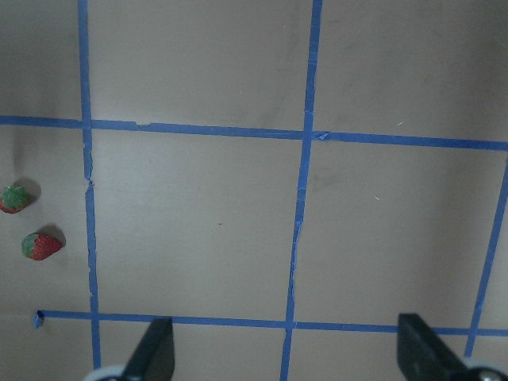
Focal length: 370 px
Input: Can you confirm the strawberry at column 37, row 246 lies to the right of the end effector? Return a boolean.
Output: false
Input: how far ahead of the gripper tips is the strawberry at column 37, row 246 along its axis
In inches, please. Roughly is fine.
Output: 9 inches
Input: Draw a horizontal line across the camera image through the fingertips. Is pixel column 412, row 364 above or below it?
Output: below
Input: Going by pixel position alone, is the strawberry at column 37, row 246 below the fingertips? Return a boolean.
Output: false
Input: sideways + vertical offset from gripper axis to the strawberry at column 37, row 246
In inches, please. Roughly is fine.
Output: left: 10 inches, down: 1 inch
